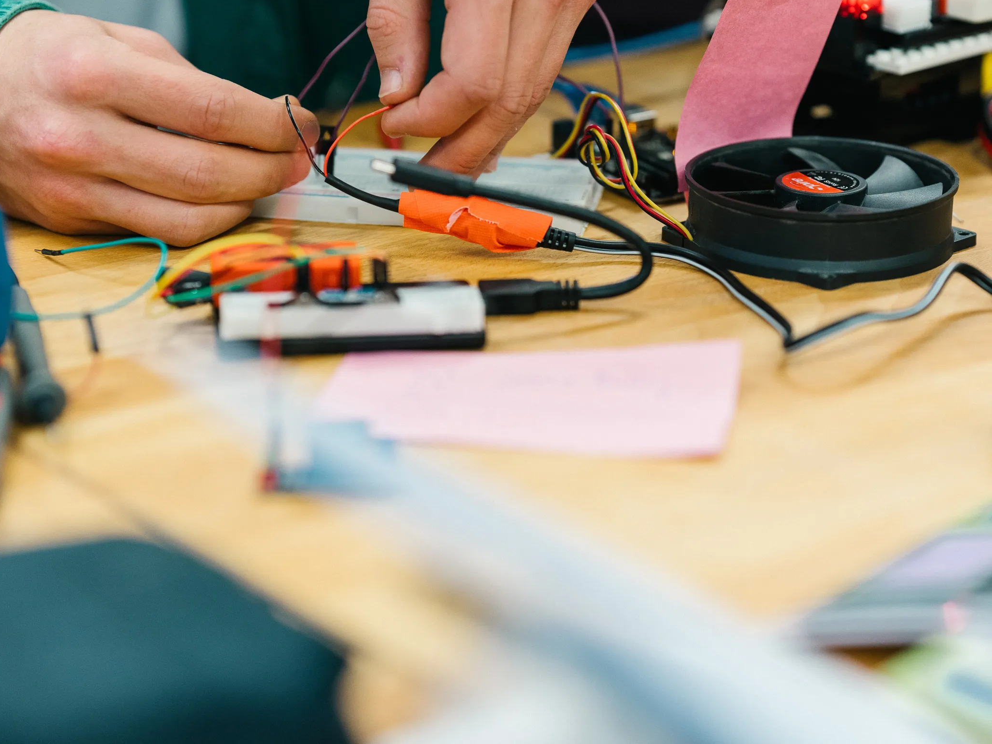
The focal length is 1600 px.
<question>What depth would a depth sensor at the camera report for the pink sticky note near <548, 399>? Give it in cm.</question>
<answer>Around 45.2 centimeters</answer>
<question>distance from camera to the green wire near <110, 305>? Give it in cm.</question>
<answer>Around 52.0 centimeters</answer>
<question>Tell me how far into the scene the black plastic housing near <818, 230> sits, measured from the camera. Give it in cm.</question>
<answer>Around 51.9 centimeters</answer>
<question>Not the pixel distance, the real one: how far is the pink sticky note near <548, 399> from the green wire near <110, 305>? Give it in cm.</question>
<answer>Around 15.5 centimeters</answer>
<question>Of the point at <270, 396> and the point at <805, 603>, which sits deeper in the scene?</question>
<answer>The point at <270, 396></answer>
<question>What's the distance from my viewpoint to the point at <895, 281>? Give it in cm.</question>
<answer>Around 52.4 centimeters</answer>
